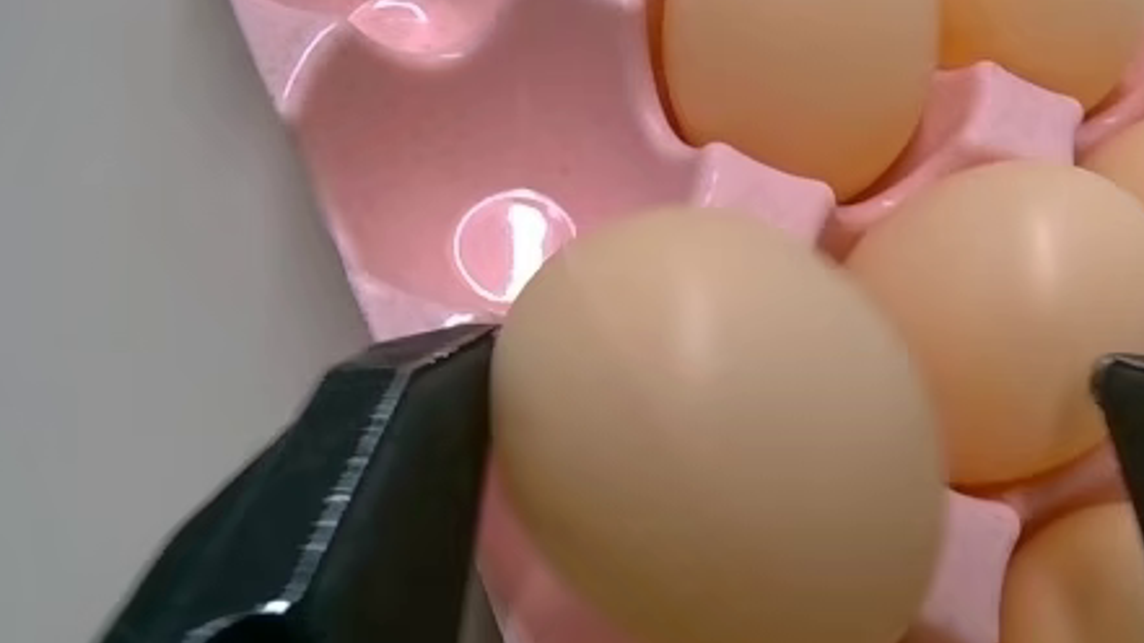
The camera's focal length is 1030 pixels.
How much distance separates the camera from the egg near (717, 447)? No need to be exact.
8 cm
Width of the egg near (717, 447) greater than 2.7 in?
no
